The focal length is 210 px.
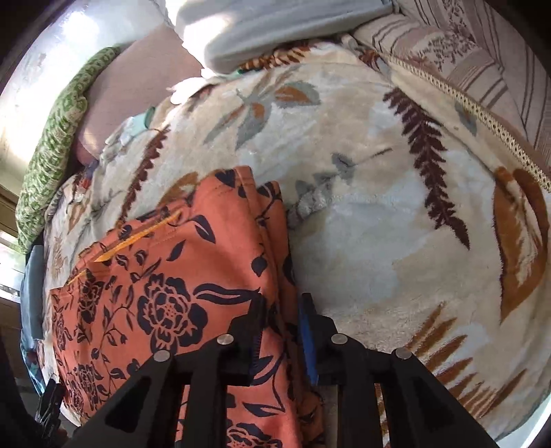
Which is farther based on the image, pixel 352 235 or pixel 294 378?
pixel 352 235

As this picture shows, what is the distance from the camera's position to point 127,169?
29.4 cm

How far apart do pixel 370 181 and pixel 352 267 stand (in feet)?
0.229

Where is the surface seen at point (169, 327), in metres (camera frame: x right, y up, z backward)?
(-0.087, -0.067, -0.141)

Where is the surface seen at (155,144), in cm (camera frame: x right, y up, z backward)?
(-21.2, 16.7, -28.7)

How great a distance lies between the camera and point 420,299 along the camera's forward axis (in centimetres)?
10.5

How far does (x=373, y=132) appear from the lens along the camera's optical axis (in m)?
0.171

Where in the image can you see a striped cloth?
[482, 62]

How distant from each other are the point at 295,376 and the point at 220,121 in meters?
0.298

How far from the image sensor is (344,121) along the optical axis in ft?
0.604

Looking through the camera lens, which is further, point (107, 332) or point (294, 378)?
point (107, 332)

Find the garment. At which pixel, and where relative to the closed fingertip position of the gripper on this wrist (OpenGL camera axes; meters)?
[172,275], offset (-0.088, 0.010, -0.026)

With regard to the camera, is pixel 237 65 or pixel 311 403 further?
pixel 237 65

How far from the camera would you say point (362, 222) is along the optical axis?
13.9 cm

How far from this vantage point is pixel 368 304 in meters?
0.109

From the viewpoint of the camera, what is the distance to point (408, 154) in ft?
0.490

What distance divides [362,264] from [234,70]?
1.200 feet

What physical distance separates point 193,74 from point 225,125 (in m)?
0.236

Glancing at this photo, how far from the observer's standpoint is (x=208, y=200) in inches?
5.82
